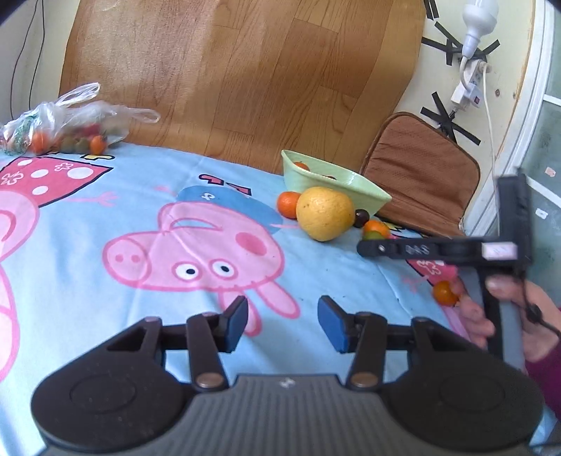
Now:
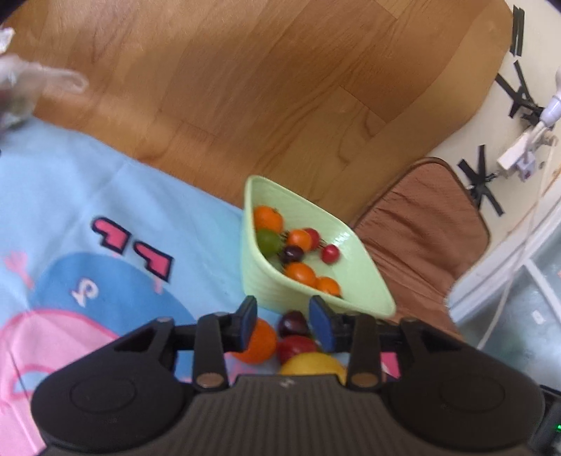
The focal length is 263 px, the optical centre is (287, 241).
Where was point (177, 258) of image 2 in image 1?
[253, 189]
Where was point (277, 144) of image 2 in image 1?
[293, 131]
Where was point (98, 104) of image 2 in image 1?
[168, 129]
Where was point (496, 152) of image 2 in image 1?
[449, 94]
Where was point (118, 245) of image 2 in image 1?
[218, 182]
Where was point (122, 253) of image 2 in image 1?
[222, 184]
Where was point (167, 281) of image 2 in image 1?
[251, 195]
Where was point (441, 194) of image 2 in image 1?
[416, 136]
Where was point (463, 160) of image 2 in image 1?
[423, 108]
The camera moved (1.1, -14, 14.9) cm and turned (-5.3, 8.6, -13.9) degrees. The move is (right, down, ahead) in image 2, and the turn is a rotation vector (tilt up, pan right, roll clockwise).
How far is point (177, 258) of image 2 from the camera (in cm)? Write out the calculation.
Same point in image 1: (253, 189)
Lens distortion: too large to triangulate
Estimated depth ≈ 20.4 cm
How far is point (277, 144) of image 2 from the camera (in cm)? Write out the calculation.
Same point in image 1: (293, 131)
Lens distortion: too large to triangulate
Estimated depth ≈ 32.7 cm
